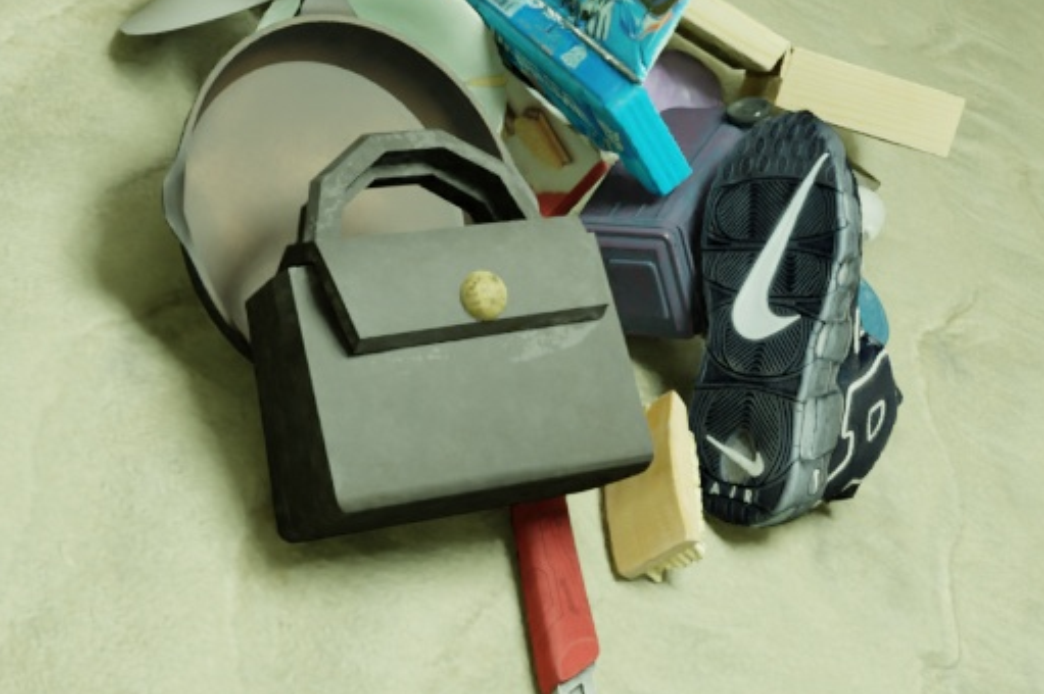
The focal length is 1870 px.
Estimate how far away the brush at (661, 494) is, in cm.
106.5
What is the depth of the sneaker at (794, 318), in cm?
114.6
